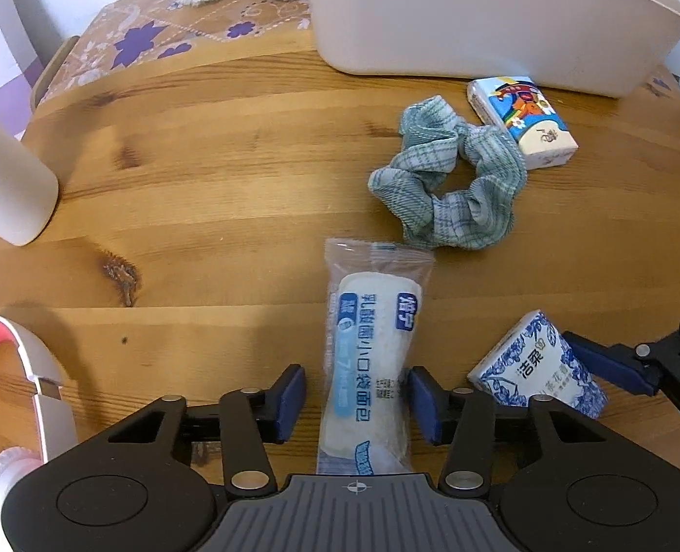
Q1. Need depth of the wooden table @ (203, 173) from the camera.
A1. 15.6cm

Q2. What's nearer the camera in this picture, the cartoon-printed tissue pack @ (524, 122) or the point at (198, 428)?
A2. the point at (198, 428)

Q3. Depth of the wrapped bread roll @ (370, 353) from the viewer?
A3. 11.4cm

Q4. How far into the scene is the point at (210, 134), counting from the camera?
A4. 16.2cm

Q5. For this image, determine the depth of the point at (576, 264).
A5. 12.7cm

